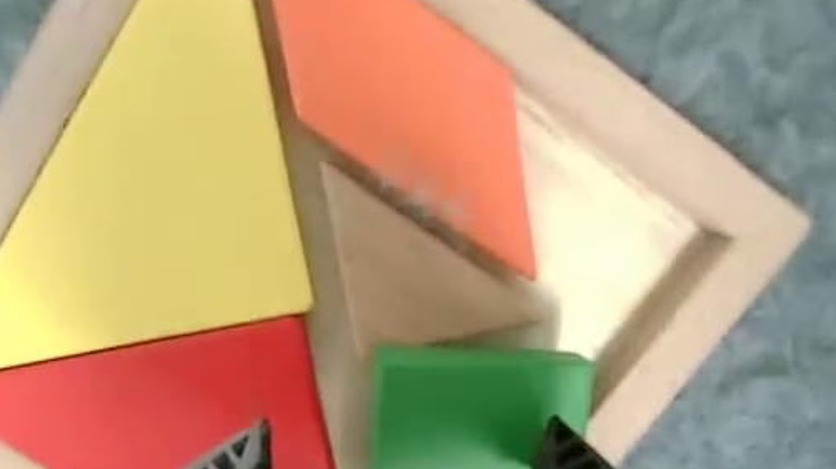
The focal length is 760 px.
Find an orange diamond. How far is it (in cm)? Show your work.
Location: (398, 92)
Endpoints: (361, 163), (459, 31)
Size in the image = √((459 - 361)² + (163 - 31)²) = 164 px
Real size ≈ 2.3 cm
Depth = focal length × real size / size in the image = 760 × 2.3 / 164 = 10.7 cm
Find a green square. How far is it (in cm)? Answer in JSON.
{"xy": [465, 456], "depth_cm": 11.7}
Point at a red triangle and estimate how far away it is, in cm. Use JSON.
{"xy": [174, 414], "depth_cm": 12.7}
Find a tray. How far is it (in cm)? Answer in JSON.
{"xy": [40, 133], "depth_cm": 11.4}
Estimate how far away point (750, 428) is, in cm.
13.2
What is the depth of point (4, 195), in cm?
11.8
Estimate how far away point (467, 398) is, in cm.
11.5
